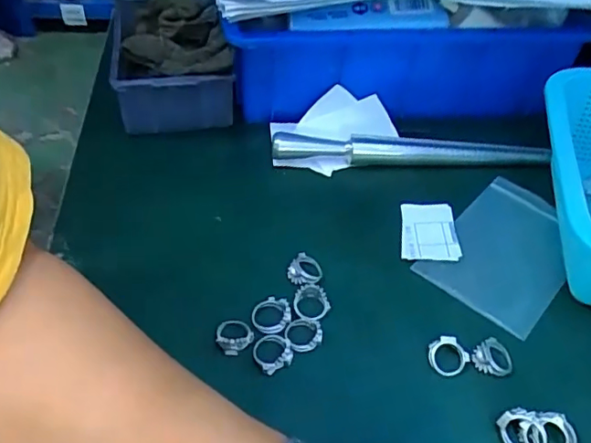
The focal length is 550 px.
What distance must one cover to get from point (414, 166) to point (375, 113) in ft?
0.19

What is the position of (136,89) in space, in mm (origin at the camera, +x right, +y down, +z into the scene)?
(-127, -106, 434)

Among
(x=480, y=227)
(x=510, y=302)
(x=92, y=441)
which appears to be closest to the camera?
(x=92, y=441)

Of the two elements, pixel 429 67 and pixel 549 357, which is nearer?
pixel 549 357

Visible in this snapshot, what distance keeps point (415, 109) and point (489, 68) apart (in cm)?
6.3

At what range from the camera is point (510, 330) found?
0.34 meters

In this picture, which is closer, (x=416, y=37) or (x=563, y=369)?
(x=563, y=369)

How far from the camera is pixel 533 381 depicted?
1.037ft

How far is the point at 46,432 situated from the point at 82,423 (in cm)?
1.7

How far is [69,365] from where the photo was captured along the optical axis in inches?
9.54

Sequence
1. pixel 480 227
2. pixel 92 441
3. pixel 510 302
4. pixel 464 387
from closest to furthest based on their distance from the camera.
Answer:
pixel 92 441 → pixel 464 387 → pixel 510 302 → pixel 480 227

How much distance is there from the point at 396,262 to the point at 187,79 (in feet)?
0.72

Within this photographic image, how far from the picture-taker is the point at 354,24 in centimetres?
41.5

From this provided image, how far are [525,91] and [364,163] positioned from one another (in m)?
0.15

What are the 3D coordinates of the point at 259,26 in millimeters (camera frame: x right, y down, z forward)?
(-28, -150, 423)

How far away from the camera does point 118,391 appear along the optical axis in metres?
0.24

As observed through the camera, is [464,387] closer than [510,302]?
Yes

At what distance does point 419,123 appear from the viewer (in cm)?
47.6

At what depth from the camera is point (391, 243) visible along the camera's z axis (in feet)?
1.25

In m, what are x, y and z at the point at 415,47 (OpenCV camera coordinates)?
(0.088, -0.128, 0.409)

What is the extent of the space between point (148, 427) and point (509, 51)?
375 mm

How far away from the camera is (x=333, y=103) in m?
0.44

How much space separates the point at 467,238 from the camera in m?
0.38
